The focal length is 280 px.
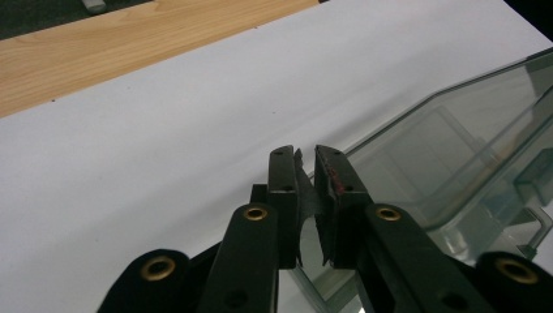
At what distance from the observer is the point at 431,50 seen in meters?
0.35

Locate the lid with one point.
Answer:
[442,150]

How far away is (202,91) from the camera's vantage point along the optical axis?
0.852 feet

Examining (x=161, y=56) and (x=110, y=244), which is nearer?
(x=110, y=244)

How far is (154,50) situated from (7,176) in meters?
0.17

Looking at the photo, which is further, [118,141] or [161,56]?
[161,56]

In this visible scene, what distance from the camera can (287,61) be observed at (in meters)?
0.29

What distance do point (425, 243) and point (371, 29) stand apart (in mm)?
344

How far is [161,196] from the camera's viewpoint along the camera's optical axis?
215 mm

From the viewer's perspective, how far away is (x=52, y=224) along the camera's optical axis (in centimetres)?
19.2

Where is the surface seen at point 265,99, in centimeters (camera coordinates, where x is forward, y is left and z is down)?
(27.0, 1.1, -5.5)

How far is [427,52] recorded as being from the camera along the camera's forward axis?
13.78 inches

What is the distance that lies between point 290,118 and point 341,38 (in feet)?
0.43

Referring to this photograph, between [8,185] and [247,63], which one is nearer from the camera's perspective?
[8,185]

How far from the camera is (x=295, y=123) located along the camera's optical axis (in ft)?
0.87

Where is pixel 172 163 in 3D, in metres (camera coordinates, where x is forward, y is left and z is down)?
(0.227, 0.083, 0.005)

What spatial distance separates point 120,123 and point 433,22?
402 mm

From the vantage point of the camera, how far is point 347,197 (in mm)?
78
